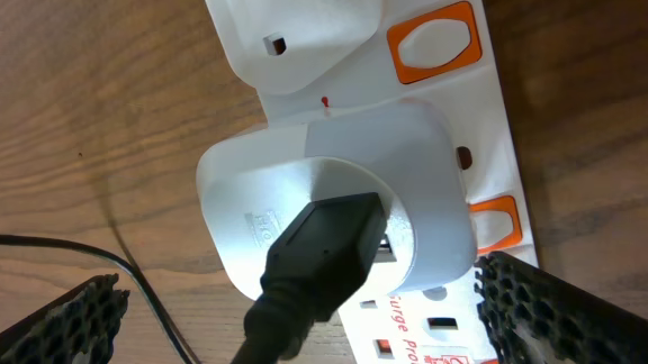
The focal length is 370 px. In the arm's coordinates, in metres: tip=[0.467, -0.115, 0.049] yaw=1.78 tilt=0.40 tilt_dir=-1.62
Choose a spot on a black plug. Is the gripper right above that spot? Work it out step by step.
Black plug: at (322, 253)
Where the gripper would land: (341, 204)
Offset right in the image ≈ 0.017 m (as if seen from straight overhead; perspective puts the point's pixel left of the landing spot)
Offset up in the image ≈ 0.032 m (as if seen from straight overhead; perspective puts the point's pixel below the landing spot)
Image right, in the arm's axes = (cos(yaw), sin(yaw)) = (cos(1.78), sin(1.78)) = (-0.208, 0.978)
Image up, in the arm's axes = (-sin(yaw), cos(yaw)) = (-0.978, -0.208)
Move = offset right · image right + offset up · image up = 0.017 · (-0.208, 0.978) + 0.032 · (-0.978, -0.208) = (-0.035, 0.010) m
Target = tip + move = (0.467, -0.115) + (-0.035, 0.010) = (0.432, -0.105) m
Distance to move = √((-0.035)² + 0.010²) = 0.036 m
Lined up (within 0.02 m)? 0.036 ≥ 0.02, so no
